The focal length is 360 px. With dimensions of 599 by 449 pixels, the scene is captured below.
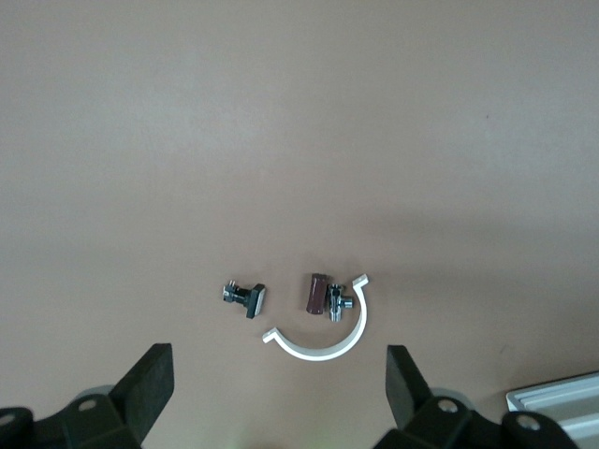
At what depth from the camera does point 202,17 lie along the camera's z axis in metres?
0.53

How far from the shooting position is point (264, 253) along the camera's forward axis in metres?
0.59

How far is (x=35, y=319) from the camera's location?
617mm

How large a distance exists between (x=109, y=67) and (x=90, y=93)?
49 mm

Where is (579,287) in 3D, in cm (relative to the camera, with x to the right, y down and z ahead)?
(45.3, 9.7, 58.7)

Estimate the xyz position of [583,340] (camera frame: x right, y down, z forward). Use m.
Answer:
(0.471, 0.187, 0.602)

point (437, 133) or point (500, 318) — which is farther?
point (500, 318)

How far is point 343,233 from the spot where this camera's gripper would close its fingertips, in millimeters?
425

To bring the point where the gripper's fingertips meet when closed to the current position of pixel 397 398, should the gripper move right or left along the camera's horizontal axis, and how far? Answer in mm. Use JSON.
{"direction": "right", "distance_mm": 46}

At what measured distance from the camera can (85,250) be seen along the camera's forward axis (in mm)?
594

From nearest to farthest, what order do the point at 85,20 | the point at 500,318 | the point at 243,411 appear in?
the point at 85,20 → the point at 500,318 → the point at 243,411

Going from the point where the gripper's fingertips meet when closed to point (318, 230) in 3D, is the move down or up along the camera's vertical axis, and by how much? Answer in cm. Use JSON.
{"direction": "up", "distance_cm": 5.9}

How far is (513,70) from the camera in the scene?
1.744ft

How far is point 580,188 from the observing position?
0.56 meters

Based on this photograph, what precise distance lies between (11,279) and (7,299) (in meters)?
0.04

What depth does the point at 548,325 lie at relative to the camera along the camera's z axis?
0.60m

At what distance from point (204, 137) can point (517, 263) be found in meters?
0.54

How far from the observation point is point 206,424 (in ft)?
2.11

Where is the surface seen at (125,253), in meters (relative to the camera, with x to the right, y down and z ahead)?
(-0.290, 0.042, 0.594)

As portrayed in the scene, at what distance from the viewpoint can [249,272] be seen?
0.59 m

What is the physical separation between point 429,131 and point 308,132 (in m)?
0.18

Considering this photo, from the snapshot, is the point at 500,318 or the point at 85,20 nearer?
the point at 85,20

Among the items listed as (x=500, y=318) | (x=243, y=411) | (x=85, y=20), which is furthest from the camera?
(x=243, y=411)

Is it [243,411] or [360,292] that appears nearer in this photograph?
[360,292]

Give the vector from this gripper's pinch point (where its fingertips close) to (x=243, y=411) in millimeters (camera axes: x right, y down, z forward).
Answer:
(-93, 260, 473)

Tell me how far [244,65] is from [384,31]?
0.691ft

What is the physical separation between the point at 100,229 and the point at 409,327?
0.53 meters
